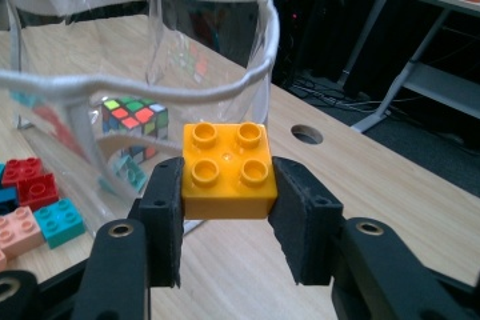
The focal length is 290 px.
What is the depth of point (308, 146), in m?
0.416
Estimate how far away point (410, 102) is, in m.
1.765
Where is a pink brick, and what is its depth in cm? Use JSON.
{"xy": [15, 228], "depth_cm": 23.9}
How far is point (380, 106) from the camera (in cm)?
173.6
